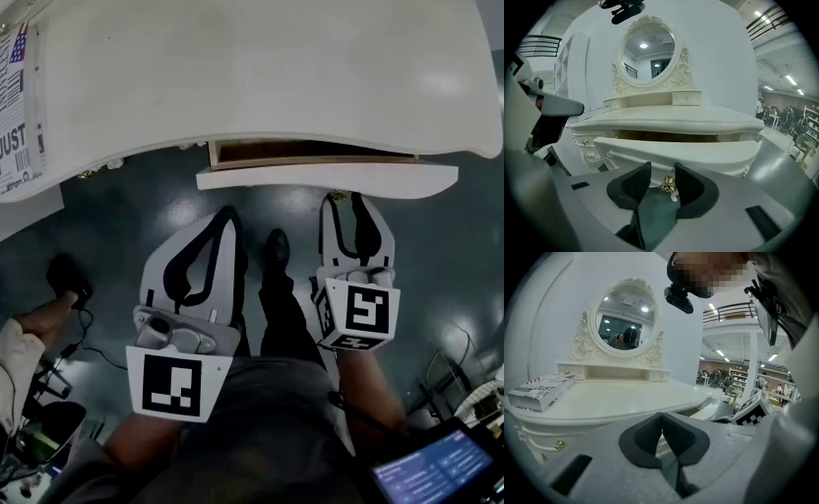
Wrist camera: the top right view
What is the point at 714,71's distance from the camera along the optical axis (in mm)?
411

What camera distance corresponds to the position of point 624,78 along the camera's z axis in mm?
504

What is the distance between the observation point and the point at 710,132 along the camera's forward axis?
0.128 m

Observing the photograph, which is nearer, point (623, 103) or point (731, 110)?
point (731, 110)

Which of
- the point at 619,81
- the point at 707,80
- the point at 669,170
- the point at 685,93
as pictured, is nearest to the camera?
the point at 669,170

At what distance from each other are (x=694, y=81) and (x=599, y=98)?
935mm

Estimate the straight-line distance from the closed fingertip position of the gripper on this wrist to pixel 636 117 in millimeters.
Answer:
120

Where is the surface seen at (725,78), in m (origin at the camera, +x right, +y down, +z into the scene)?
(0.481, -0.376, 0.412)

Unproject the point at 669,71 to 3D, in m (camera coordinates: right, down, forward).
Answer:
(0.042, -0.387, 0.448)

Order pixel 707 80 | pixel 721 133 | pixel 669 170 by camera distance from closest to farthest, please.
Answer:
pixel 669 170 < pixel 721 133 < pixel 707 80

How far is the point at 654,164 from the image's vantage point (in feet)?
0.348

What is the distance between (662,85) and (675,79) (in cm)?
9.9

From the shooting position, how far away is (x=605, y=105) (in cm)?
48.3

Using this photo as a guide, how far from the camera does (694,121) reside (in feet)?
0.437

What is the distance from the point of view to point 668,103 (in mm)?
501

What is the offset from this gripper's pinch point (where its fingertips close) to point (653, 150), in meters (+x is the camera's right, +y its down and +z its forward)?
(-0.009, -0.017, 0.001)

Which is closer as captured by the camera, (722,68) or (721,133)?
(721,133)

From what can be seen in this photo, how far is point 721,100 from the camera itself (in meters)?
0.478

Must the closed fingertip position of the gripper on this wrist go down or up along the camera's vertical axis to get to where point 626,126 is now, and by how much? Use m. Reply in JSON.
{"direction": "up", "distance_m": 0.052}

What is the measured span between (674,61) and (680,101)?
0.308m

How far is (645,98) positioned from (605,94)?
478mm

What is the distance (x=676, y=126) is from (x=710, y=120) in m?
0.066

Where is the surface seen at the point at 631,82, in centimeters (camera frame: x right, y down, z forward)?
(-25.2, -34.5, 51.3)

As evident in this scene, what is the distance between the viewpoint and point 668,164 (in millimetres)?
103

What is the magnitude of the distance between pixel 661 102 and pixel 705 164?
48.2 cm

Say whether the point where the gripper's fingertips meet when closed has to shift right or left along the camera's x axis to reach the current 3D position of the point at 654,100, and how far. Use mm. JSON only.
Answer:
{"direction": "left", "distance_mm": 55}
